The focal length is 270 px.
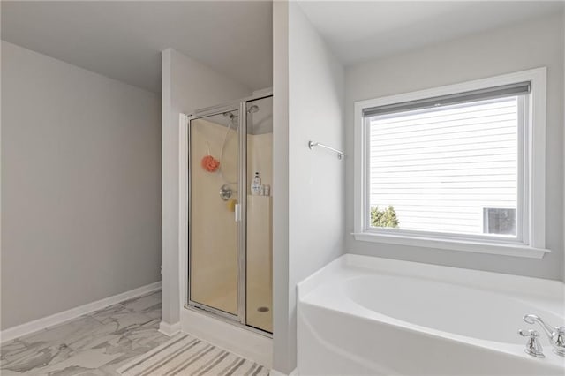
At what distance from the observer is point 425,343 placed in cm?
136

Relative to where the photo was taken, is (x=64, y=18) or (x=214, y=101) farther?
(x=214, y=101)

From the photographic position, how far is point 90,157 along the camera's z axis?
9.21ft

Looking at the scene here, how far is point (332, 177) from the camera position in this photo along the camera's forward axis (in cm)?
229

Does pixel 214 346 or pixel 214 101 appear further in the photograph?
pixel 214 101

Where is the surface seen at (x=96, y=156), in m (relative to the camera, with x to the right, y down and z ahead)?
(-1.96, -0.33, 2.86)

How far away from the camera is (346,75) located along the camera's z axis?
2568 mm

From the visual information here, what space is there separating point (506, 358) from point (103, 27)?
323 cm

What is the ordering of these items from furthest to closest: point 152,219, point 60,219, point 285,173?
point 152,219 → point 60,219 → point 285,173

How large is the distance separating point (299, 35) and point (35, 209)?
2.69 metres

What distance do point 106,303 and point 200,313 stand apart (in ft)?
4.35

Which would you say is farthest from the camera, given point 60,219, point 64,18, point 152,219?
point 152,219

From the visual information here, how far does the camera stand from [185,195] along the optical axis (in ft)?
8.22

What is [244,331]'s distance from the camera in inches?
80.5

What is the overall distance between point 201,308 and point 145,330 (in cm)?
55

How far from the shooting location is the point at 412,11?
71.9 inches

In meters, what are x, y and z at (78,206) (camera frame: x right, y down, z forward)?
(-2.04, 0.19, 2.71)

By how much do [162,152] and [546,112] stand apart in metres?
2.89

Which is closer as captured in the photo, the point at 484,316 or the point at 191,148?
the point at 484,316

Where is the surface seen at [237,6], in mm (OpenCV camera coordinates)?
(-313, -1250, 1870)

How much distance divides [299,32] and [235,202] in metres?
1.35

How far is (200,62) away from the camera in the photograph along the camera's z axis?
8.82 feet

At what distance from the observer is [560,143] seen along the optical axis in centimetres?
176
